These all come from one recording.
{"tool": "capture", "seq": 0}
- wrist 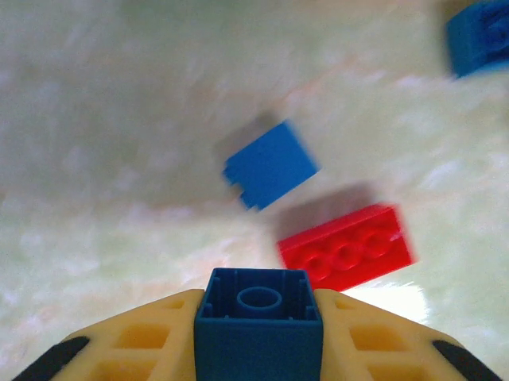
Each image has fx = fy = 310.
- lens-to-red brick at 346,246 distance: 15.9 centimeters.
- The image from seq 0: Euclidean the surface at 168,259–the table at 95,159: 6.9 centimeters.
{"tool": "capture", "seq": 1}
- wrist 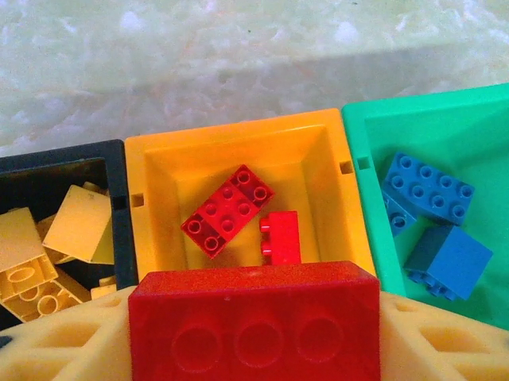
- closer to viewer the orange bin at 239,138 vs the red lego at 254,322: The red lego.
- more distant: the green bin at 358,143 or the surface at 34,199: The surface at 34,199.
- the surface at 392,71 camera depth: 26.4 centimeters.
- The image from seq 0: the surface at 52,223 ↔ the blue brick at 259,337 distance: 15.4 centimeters.
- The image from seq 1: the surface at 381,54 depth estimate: 26.6 centimeters.
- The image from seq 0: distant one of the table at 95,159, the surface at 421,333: The table at 95,159.
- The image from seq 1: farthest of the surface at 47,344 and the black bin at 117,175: The black bin at 117,175.
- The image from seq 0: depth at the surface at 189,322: 7.0 centimeters.
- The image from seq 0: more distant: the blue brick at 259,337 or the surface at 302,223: The surface at 302,223.
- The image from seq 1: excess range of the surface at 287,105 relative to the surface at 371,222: 9.1 centimeters.
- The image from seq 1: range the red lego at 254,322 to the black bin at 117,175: 12.4 centimeters.
